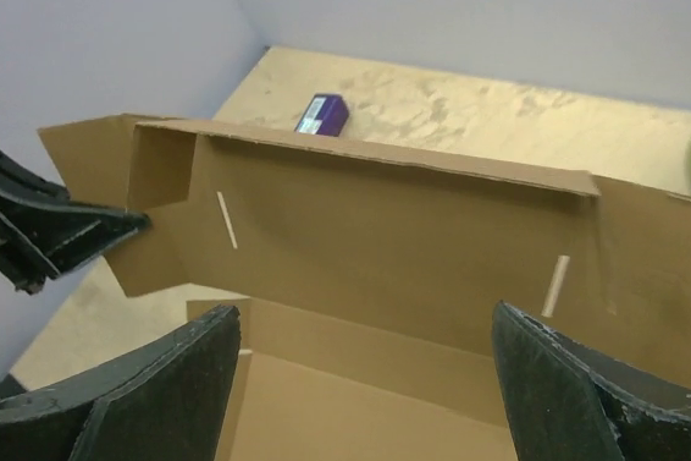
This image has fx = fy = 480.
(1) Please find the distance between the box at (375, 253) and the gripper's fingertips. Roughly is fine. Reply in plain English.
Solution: 21 cm.
